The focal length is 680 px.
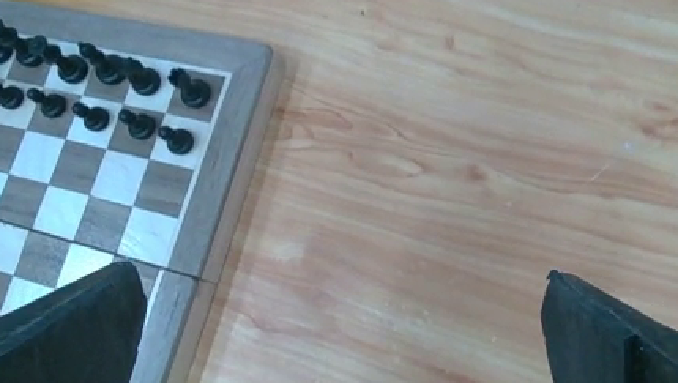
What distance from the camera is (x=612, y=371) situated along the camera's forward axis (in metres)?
0.103

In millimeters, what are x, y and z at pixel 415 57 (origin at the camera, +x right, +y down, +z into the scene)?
(47, -81, 408)

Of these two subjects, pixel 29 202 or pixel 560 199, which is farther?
pixel 29 202

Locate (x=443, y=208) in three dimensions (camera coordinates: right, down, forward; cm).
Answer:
(5.9, 1.0, 38.0)

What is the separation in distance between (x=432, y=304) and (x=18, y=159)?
0.891 feet

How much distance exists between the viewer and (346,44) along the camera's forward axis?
42.2cm

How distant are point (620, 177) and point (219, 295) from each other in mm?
236

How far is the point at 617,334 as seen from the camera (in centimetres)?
10.1

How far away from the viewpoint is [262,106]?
1.338ft

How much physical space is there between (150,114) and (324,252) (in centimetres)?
13.5

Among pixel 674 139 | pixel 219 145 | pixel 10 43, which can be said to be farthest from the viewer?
pixel 10 43

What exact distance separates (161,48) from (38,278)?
6.16 inches

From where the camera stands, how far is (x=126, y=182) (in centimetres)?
40.6

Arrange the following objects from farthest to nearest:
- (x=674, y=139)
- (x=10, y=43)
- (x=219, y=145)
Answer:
(x=10, y=43)
(x=219, y=145)
(x=674, y=139)

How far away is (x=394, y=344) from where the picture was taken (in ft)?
1.206

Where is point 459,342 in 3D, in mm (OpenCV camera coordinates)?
(65, 81, 359)

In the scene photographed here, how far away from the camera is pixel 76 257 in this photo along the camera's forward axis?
1.315 ft

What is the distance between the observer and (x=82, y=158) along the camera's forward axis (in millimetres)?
418

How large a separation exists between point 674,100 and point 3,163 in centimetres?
40.1

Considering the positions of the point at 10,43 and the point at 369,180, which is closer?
the point at 369,180

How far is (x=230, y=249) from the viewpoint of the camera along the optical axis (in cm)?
40.6

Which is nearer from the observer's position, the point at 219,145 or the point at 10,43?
the point at 219,145

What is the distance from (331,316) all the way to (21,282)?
7.34 inches
